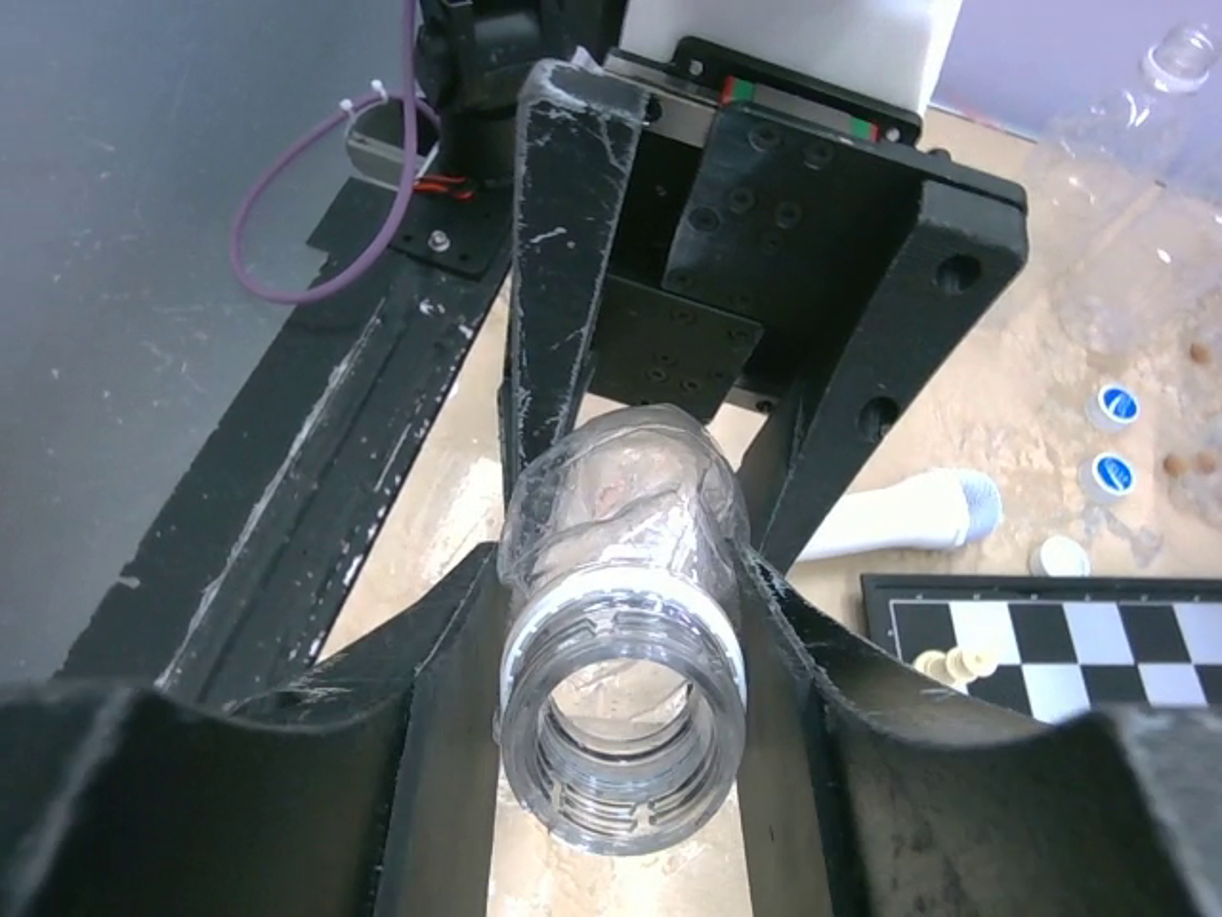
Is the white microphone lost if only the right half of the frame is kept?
no
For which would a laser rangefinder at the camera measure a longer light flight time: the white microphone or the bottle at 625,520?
the white microphone
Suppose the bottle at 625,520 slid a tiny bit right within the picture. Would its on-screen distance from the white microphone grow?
no
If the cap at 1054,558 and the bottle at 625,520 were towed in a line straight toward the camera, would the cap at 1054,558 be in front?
no
